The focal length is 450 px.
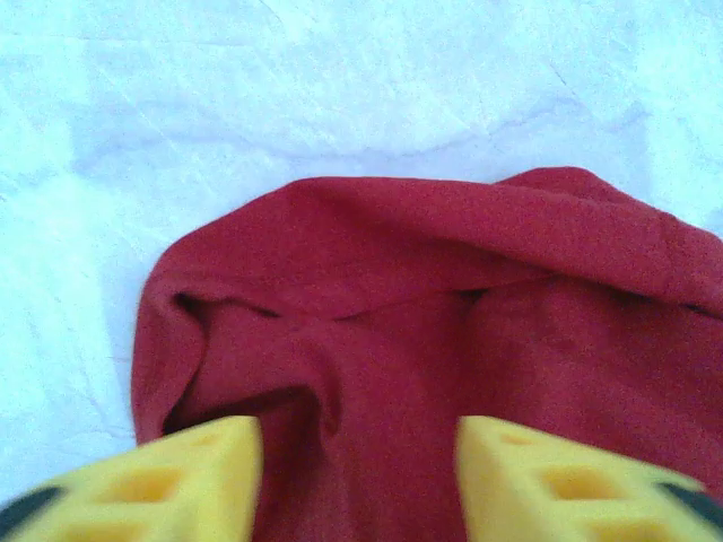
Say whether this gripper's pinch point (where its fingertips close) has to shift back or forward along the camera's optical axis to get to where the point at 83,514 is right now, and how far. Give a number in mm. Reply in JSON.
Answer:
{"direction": "back", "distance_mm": 35}

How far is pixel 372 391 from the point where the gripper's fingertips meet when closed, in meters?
0.067

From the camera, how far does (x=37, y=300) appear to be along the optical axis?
15.8 cm

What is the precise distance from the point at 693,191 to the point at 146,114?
0.310 meters

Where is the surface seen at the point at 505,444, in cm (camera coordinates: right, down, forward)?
(2.6, 3.0, 7.6)

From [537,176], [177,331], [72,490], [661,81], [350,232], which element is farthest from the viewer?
[661,81]

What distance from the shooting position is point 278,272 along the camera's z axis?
171 millimetres

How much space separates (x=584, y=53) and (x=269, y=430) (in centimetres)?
27.2

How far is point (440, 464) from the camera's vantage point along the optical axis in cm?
15.6

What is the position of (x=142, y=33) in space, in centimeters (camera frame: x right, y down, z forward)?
(-8.9, -10.1, 18.4)

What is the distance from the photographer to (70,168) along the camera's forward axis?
0.168 meters

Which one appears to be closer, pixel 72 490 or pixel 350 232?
pixel 72 490

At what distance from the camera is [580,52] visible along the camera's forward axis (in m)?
0.261

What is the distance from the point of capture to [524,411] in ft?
0.497

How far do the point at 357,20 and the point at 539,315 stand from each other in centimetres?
16.4

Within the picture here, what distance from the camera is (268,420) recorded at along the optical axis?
152 mm

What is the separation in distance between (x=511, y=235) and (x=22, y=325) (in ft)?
0.591

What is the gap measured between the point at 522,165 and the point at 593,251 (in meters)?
0.084

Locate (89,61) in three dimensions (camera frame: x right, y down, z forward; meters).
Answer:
(-0.106, -0.085, 0.176)

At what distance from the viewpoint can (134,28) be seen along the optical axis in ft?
0.603

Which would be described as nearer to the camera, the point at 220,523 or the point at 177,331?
the point at 220,523

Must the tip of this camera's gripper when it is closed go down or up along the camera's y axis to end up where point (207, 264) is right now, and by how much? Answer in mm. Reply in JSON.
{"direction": "up", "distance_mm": 38}

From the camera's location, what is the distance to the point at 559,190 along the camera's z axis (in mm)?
211

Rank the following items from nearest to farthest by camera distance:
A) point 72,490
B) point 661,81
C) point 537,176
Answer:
point 72,490 < point 537,176 < point 661,81

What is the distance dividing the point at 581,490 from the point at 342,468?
3.58 inches

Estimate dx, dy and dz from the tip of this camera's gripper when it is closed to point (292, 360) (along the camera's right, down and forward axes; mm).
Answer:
(-23, -5, 61)

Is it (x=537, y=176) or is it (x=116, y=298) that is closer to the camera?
(x=116, y=298)
